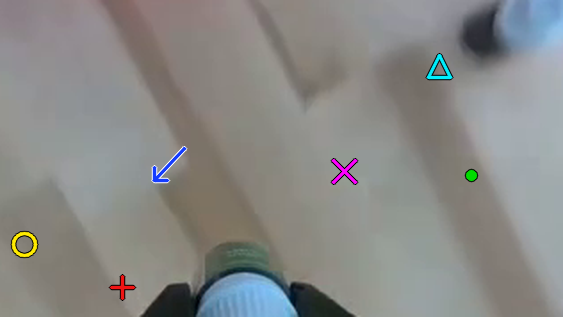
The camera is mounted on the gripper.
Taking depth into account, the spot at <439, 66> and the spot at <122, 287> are 13.1 cm apart.
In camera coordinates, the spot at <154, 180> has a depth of 19.6 cm.
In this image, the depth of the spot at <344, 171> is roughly 20.3 cm.
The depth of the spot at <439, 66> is 20.7 cm.
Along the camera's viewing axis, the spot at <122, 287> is 19.5 cm out.
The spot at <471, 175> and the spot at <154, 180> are 10.8 cm apart.
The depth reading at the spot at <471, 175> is 20.8 cm.
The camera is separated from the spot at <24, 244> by 19.1 cm.
